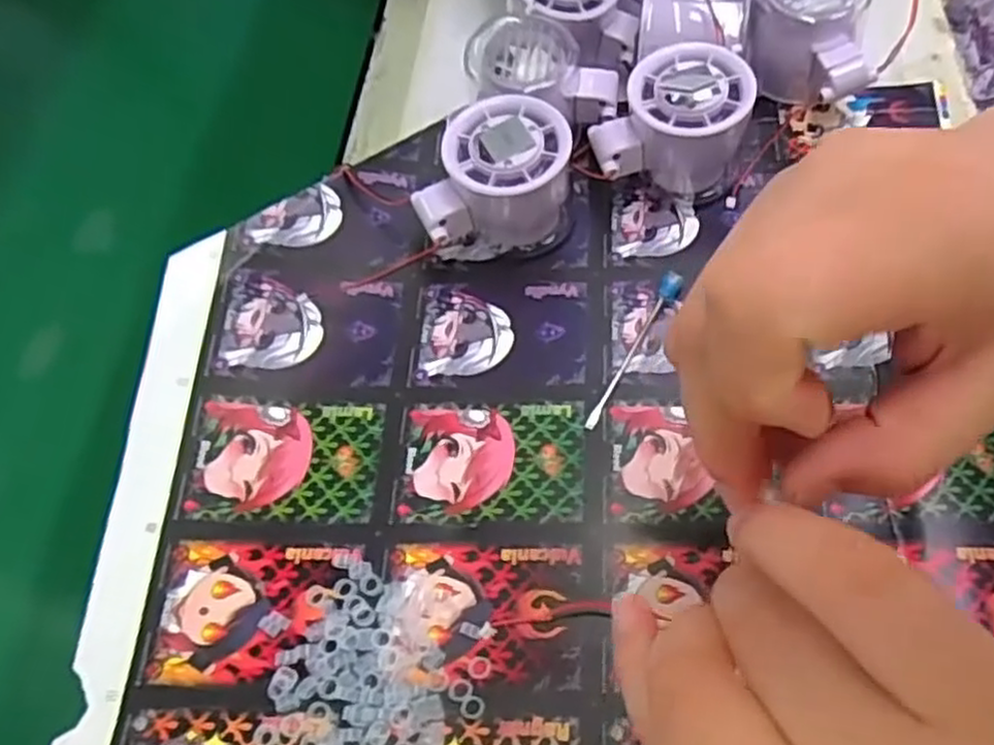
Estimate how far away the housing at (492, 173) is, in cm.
37.0
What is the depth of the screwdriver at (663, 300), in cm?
35.2
